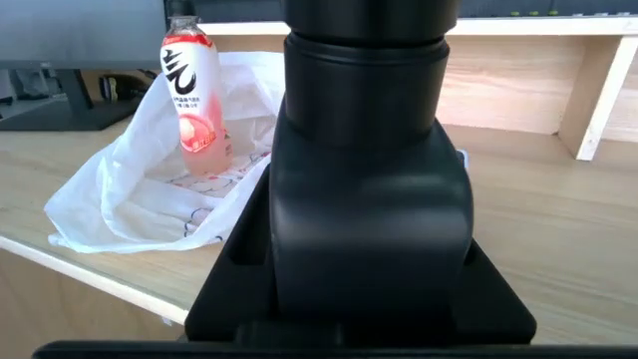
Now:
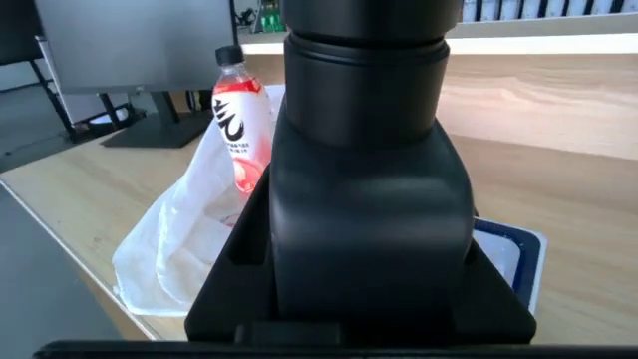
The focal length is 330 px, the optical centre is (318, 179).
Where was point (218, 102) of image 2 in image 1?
[169, 52]
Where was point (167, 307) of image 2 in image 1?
[122, 246]
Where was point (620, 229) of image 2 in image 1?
[505, 168]
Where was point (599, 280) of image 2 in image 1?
[496, 197]
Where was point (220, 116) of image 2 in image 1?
[170, 67]
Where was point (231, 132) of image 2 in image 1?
[182, 84]
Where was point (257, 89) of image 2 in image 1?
[209, 44]
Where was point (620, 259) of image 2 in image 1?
[507, 185]
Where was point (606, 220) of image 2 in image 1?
[495, 164]
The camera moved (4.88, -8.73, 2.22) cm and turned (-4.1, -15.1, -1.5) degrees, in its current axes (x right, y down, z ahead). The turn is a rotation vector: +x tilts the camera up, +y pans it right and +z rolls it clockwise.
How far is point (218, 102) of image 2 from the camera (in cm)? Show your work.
In image 1: (169, 52)
Lens distortion: small
With the camera's turn undone = (169, 52) rotated by (4.1, 15.1, 1.5) degrees = (265, 32)
Parallax in y = 32 − 102 = -70 px
Pixels from centre = 32 − 179 = -147 px
Depth = (focal length × move down − pixels from centre × move ahead) / parallax = (330 × (-8.73) − (-147) × 2.22) / (-70) = (-2880.9 − (-326.34)) / (-70) = -2554.56 / (-70) = 36.5 cm
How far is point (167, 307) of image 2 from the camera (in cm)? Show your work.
In image 1: (122, 246)
Lens distortion: small
With the camera's turn undone = (122, 246) rotated by (4.1, 15.1, 1.5) degrees = (226, 212)
Parallax in y = 212 − 307 = -95 px
Pixels from centre = 212 − 179 = 33 px
Depth = (focal length × move down − pixels from centre × move ahead) / parallax = (330 × (-8.73) − 33 × 2.22) / (-95) = (-2880.9 − 73.26) / (-95) = -2954.16 / (-95) = 31.1 cm
